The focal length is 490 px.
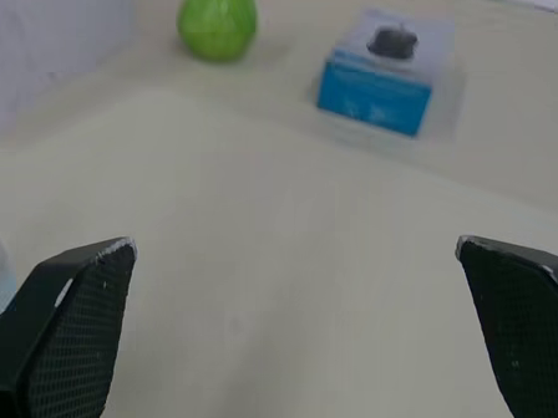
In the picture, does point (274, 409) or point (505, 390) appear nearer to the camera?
point (505, 390)

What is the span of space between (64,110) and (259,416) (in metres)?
0.270

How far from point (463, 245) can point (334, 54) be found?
300 mm

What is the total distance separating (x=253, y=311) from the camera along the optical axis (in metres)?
0.256

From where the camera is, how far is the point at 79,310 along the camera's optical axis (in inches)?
2.79

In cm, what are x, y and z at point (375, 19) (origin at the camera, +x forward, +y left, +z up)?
(42.5, -8.3, 16.4)

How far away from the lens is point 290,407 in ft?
0.729

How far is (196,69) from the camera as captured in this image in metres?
0.426

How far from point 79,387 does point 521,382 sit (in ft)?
0.231

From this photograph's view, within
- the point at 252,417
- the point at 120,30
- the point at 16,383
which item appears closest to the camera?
the point at 16,383

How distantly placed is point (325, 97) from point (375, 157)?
0.065 metres

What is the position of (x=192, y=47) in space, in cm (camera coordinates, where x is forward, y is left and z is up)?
(41.8, 7.5, 13.9)

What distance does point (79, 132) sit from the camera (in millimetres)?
347

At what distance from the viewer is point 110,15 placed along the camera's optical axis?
1.335ft

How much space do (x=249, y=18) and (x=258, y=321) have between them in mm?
279

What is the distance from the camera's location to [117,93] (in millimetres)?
386

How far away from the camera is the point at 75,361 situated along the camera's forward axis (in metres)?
0.069

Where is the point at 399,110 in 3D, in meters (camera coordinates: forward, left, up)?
(0.371, -0.090, 0.074)

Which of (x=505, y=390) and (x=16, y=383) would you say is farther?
(x=505, y=390)

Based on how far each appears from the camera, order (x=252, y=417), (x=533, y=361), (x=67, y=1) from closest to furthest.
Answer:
1. (x=533, y=361)
2. (x=252, y=417)
3. (x=67, y=1)

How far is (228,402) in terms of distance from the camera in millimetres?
220

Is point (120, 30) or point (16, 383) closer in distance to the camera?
point (16, 383)
